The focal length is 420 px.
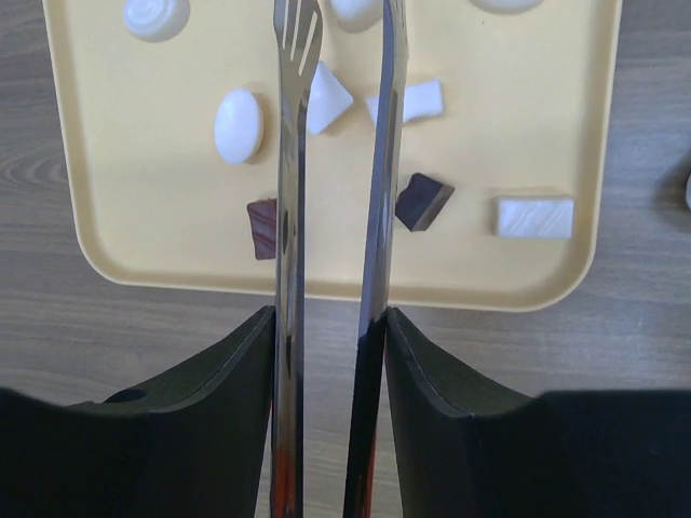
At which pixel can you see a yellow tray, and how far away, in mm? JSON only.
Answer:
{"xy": [130, 216], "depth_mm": 278}

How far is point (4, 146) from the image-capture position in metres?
0.30

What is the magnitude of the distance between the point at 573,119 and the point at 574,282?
3.03 inches

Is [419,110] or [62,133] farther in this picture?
[62,133]

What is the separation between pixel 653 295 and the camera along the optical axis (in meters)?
0.21

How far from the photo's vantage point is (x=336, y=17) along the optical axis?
21.5 centimetres

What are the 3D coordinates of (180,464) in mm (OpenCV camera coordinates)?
(-24, 29, 61)

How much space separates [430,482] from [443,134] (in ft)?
0.60

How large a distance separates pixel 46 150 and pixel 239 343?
0.28m

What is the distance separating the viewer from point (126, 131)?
265 millimetres

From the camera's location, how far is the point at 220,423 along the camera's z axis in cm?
7.8

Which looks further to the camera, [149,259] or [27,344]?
[27,344]

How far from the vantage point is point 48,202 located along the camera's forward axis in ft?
0.98

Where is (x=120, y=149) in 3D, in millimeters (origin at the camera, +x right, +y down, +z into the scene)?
(-146, -74, 269)

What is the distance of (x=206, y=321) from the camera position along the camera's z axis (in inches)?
11.05

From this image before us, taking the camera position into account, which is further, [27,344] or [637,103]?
[27,344]

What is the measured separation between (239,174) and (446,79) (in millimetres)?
127

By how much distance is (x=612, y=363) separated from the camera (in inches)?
8.55
